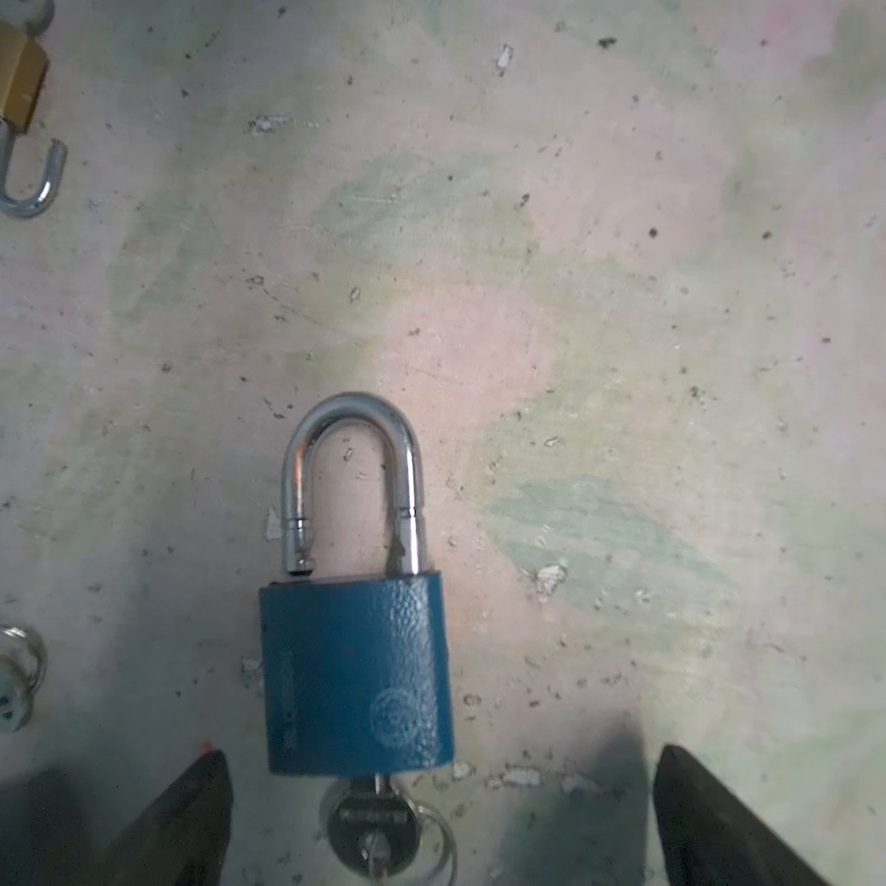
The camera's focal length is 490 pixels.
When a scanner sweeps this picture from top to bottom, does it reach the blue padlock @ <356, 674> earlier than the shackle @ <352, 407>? no
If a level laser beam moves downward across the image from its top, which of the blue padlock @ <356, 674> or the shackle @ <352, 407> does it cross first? the shackle
